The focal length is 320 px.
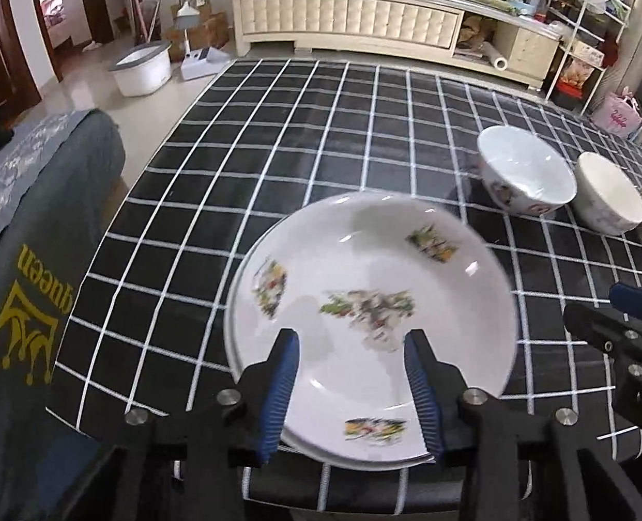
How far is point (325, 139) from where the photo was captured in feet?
1.106

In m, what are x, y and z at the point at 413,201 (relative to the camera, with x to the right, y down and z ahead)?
(0.067, -0.043, 0.220)

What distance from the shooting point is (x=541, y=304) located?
22.9 centimetres

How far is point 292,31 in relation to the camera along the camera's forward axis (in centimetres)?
128.1

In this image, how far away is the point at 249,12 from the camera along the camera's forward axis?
46.80 inches

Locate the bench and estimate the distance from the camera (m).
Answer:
(324, 124), 0.353 m

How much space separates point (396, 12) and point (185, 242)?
1510mm

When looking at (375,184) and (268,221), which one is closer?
(268,221)

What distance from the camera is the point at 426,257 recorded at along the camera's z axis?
22.3 centimetres

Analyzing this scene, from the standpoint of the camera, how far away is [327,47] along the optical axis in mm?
1334

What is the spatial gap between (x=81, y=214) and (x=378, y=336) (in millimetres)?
536

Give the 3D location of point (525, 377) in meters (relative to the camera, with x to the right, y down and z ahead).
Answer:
(0.156, 0.093, 0.196)

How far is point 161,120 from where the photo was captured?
1107 millimetres

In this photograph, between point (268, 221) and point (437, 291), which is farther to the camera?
point (268, 221)

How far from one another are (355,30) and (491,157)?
140.2cm

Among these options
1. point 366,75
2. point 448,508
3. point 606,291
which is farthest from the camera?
point 366,75

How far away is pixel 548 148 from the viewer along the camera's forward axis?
26.6 cm

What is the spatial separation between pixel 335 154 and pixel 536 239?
0.752 ft
